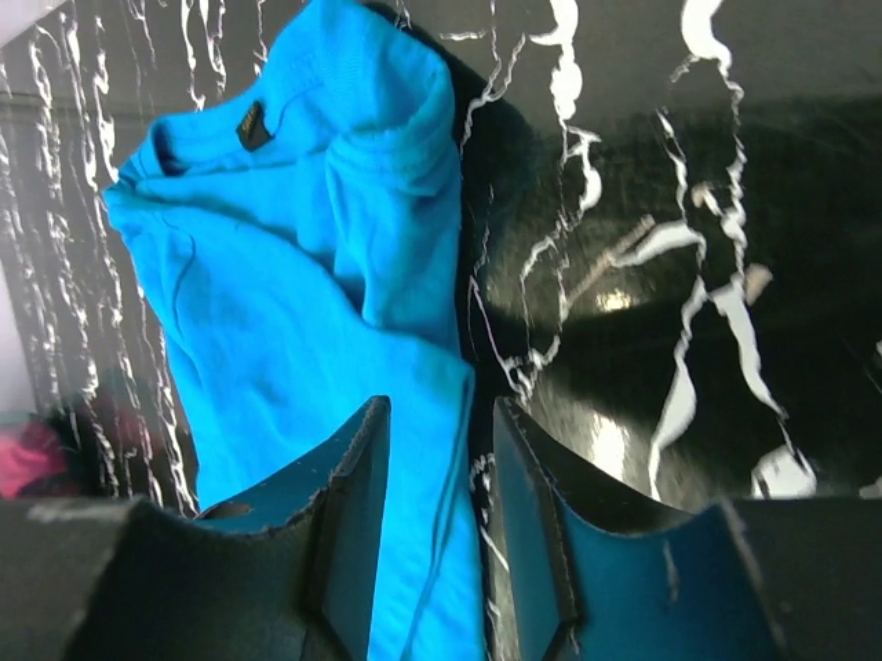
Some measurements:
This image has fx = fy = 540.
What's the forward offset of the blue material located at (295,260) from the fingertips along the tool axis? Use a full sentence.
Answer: Depth-wise, along the approach, the blue material located at (295,260) lies in front of the fingers by 7.5 cm.
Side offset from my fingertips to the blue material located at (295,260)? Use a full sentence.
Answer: The left-right offset of the blue material located at (295,260) with respect to the end effector is 5.6 cm left.
